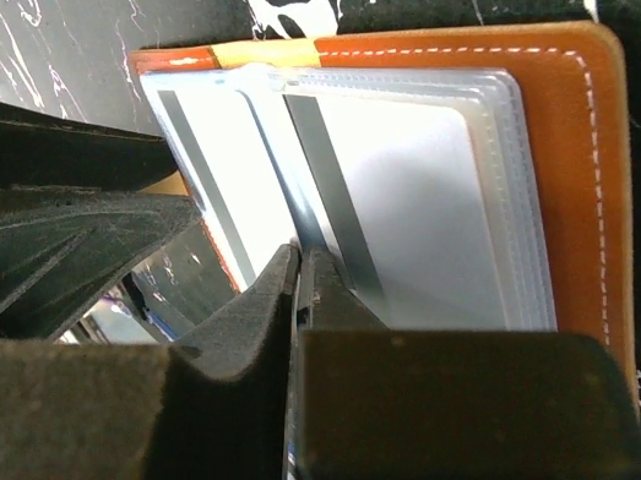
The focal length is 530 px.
sideways move to the thin grey strip located at (310, 127)	0.004m right
estimated depth of the thin grey strip located at (310, 127)	0.119m
